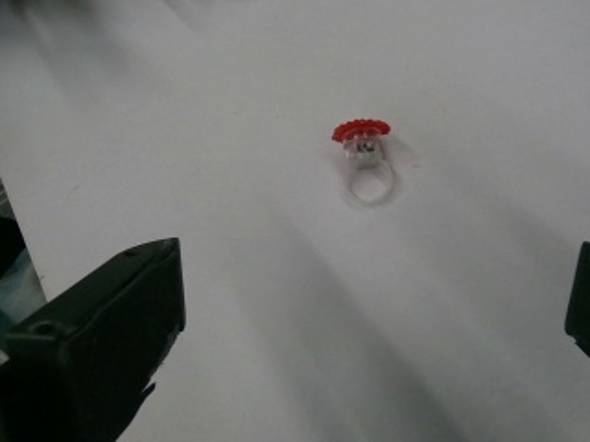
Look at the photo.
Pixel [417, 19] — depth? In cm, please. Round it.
20 cm
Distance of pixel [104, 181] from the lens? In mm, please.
208 mm
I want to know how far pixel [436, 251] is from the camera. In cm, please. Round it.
14 cm
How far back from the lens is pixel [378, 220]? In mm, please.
156 mm
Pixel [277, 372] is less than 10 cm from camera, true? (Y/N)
N
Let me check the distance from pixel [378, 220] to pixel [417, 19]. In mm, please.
112 mm
